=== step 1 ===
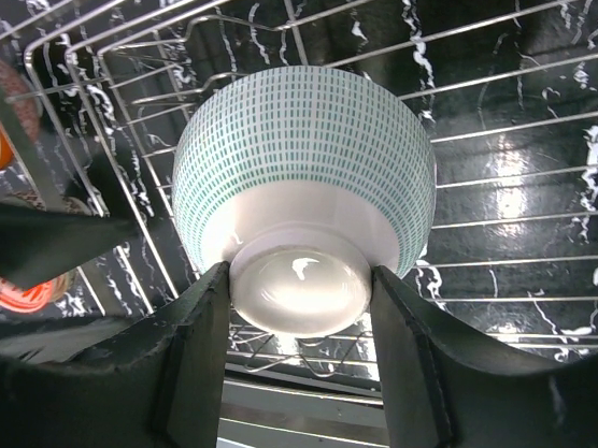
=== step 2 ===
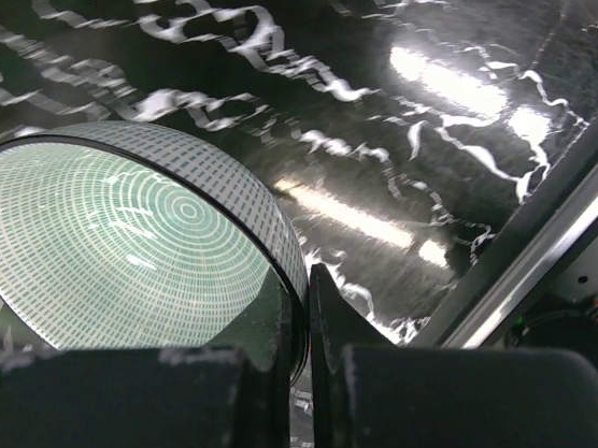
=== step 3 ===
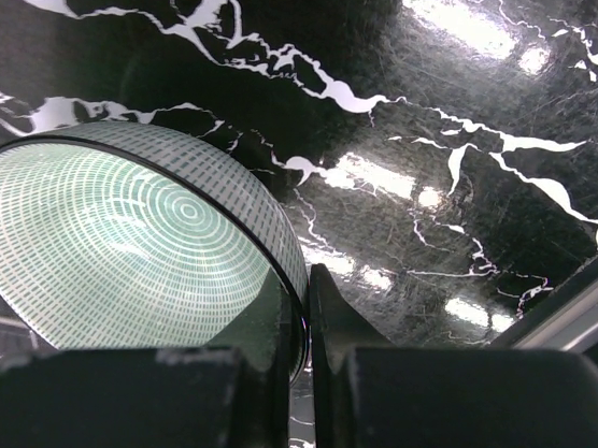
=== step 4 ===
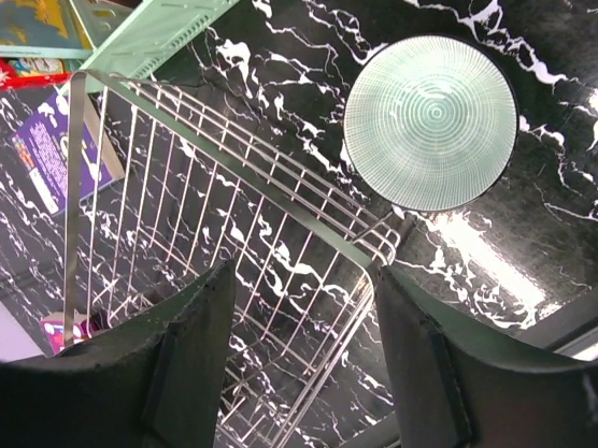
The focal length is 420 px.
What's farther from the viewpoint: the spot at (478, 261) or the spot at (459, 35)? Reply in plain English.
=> Given the spot at (478, 261) and the spot at (459, 35), the farther one from the lens is the spot at (478, 261).
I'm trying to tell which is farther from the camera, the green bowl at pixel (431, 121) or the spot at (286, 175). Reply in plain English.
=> Of the green bowl at pixel (431, 121) and the spot at (286, 175), the one sitting further away is the spot at (286, 175).
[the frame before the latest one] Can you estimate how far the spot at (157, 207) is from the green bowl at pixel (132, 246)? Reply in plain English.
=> From the green bowl at pixel (132, 246) to the spot at (157, 207) it is 0.8 inches.
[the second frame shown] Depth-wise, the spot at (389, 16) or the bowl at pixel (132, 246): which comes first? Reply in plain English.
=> In the depth comparison of the spot at (389, 16) and the bowl at pixel (132, 246), the closer one is the bowl at pixel (132, 246).
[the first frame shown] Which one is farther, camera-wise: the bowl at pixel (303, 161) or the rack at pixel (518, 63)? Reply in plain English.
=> Between the rack at pixel (518, 63) and the bowl at pixel (303, 161), the one that lies farther from the camera is the rack.
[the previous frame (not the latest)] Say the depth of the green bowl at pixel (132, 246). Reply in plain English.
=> The green bowl at pixel (132, 246) sits 6.9 inches from the camera.
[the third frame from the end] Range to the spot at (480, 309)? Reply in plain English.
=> The camera sees the spot at (480, 309) at a depth of 11.9 inches.
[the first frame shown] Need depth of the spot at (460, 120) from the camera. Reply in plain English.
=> The spot at (460, 120) appears at a camera distance of 10.7 inches.
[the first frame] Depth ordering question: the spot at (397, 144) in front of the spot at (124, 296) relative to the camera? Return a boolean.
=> true
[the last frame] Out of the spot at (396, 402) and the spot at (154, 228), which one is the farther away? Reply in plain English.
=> Seen from the camera, of the spot at (396, 402) and the spot at (154, 228) the further one is the spot at (154, 228).
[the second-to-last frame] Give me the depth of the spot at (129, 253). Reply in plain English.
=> In camera coordinates, the spot at (129, 253) has a depth of 6.9 inches.
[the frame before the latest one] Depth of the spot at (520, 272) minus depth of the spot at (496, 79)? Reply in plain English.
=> The spot at (520, 272) is farther from the camera than the spot at (496, 79) by 2.0 inches.
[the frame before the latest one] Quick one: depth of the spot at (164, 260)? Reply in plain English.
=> From the lens, the spot at (164, 260) is about 7.1 inches away.
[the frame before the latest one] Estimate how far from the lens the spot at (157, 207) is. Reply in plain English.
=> The spot at (157, 207) lies at roughly 6.7 inches from the camera.
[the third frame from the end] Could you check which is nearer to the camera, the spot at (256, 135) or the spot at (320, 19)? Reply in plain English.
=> Looking at the spot at (256, 135) and the spot at (320, 19), what sits nearer the lens is the spot at (320, 19).
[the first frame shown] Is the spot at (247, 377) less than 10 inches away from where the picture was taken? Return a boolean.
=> false
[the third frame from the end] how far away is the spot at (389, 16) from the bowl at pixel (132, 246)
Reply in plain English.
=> Going straight from the bowl at pixel (132, 246) to the spot at (389, 16) covers 6.8 inches.
